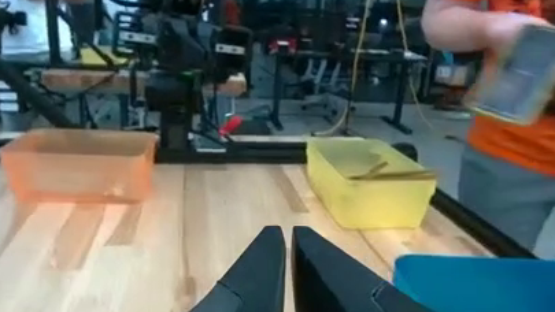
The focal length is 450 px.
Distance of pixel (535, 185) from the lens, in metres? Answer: 0.680 m.
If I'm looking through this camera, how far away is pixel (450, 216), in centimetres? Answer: 57.0 cm.
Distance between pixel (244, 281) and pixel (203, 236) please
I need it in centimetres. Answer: 40.4 cm.
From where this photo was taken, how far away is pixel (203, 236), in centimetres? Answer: 46.8 cm.
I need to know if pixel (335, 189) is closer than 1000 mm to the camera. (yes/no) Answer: Yes.
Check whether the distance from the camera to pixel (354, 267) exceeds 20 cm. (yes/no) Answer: No.
